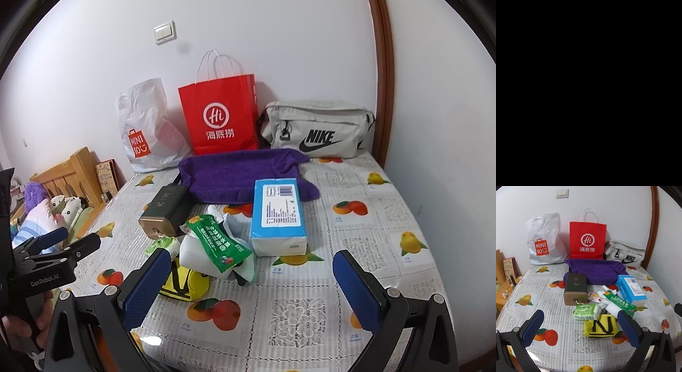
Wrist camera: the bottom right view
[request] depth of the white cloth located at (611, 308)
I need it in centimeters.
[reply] 23.6 centimeters
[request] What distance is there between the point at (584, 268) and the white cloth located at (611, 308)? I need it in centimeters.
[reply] 33.2 centimeters
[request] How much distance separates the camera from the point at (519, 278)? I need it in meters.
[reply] 0.647 meters
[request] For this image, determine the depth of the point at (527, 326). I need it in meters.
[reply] 0.061 meters
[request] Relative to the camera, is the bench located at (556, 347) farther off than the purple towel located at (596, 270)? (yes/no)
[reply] No
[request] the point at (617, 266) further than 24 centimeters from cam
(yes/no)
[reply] Yes
